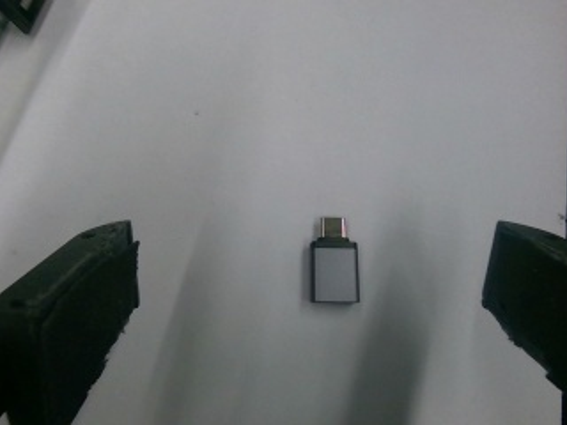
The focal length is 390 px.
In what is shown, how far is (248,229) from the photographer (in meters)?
0.126

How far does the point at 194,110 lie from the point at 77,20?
6.0cm

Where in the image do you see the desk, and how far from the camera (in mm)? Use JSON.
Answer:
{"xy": [397, 107], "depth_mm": 141}

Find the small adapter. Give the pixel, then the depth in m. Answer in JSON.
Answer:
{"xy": [333, 270], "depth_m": 0.118}

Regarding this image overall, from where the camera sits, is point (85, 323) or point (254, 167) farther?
point (254, 167)

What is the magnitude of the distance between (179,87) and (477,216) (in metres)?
0.114

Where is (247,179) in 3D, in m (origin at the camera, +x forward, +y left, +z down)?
(0.131, 0.012, -0.011)

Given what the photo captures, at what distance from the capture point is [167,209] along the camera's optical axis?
0.126 m

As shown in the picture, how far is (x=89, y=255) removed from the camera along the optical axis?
7.3 centimetres

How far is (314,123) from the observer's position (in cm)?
13.8

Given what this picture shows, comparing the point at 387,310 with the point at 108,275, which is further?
the point at 387,310

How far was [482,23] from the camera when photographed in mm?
153

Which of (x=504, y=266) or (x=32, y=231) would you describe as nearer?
(x=504, y=266)

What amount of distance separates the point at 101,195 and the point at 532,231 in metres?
0.122

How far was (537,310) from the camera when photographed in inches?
2.98

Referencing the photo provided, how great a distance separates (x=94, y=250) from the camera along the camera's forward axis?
7.5 centimetres

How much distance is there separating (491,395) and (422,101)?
0.100 metres

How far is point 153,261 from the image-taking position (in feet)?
0.399

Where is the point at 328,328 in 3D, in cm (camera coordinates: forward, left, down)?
(12.0, -1.4, 3.6)
